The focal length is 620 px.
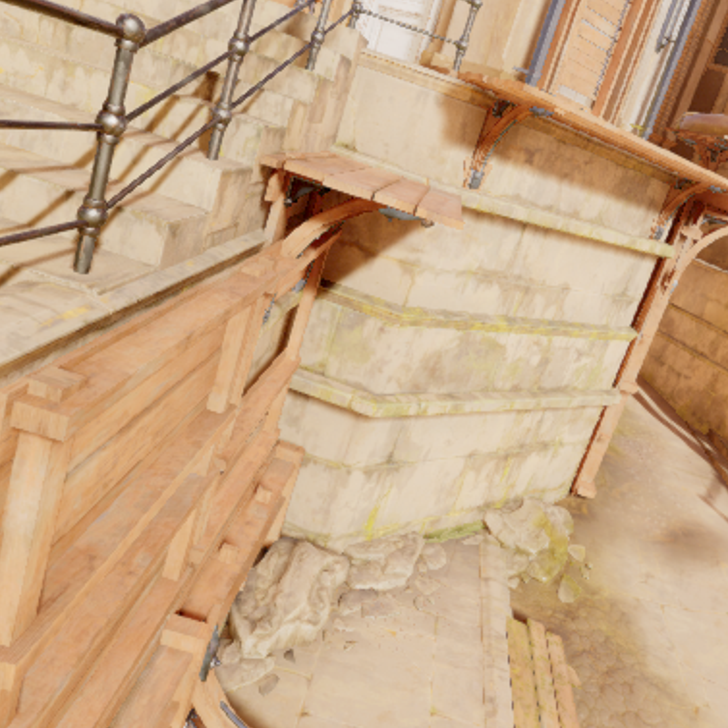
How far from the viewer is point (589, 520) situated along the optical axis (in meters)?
8.82

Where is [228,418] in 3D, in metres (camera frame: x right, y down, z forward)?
(-0.76, 0.29, 3.88)

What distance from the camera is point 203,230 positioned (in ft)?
10.8

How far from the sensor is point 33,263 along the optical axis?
2.57m

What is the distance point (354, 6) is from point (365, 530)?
208 inches

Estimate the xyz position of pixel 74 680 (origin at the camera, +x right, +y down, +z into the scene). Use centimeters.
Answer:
(-131, 144, 336)

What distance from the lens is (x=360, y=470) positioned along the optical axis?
6.61 m

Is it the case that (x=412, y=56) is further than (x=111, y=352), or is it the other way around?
(x=412, y=56)

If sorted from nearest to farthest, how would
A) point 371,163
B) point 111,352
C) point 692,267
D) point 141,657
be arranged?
point 111,352
point 141,657
point 371,163
point 692,267

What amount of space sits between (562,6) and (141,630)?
302 inches

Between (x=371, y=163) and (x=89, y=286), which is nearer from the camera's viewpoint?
(x=89, y=286)

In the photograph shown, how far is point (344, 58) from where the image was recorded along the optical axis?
4.80 metres

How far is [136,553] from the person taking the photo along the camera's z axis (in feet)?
11.0

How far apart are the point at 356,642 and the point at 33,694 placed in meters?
3.94

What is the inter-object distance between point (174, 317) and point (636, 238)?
6.15 m

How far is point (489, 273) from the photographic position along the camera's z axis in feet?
20.7

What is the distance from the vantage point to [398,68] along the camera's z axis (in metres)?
5.21

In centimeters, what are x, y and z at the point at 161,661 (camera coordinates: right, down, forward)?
(-115, 172, 418)

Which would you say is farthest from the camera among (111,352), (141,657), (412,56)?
(412,56)

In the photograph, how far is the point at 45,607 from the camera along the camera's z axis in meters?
2.42

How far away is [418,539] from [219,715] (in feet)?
10.4

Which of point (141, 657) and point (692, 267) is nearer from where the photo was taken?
point (141, 657)

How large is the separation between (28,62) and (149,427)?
2.32 meters
